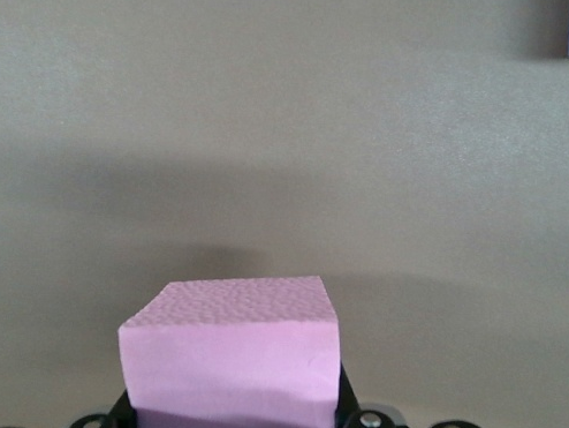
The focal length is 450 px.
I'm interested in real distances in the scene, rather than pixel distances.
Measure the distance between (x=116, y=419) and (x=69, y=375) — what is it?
0.184m

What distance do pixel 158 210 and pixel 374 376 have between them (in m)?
0.157

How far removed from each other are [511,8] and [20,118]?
27.4 cm

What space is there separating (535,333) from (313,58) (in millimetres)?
194

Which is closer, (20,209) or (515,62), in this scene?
(515,62)

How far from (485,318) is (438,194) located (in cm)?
7.5

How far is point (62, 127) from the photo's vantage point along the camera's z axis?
25.0 centimetres

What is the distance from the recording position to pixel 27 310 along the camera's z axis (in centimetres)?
26.7

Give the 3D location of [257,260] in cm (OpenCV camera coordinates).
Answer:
(-1.6, 2.6, 25.3)

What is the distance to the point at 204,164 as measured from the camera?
24.8 centimetres

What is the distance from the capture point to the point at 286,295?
0.146 metres

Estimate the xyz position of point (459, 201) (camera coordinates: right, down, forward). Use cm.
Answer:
(9.4, -0.7, 24.2)

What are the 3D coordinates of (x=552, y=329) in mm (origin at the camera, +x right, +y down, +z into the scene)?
(148, 64, 248)

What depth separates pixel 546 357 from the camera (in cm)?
25.1

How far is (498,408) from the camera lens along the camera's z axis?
25.6cm

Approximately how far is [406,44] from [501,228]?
0.111 meters

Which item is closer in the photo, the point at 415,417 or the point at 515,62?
the point at 515,62

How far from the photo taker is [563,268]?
0.243 m

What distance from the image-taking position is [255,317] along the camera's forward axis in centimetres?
12.1

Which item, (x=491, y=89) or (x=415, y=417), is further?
(x=415, y=417)

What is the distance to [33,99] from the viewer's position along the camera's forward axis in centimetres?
24.9
